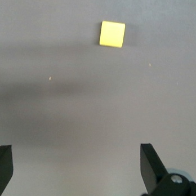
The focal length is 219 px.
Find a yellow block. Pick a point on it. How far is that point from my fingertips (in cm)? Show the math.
Where the fingertips would meet: at (76, 148), depth ≈ 16.4 cm
Yellow block: at (112, 33), depth ≈ 47.1 cm
Ahead = object depth - fingertip depth = 47.1 - 16.4 = 30.7 cm
Right of the fingertips ≈ 5.7 cm
Down from the fingertips ≈ -13.5 cm
Distance = sqrt(ahead^2 + right^2 + down^2) = sqrt(30.7^2 + 5.7^2 + (-13.5)^2) = 34.0 cm
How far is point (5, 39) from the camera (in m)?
0.537
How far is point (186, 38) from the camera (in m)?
0.504
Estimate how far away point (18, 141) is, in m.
0.595
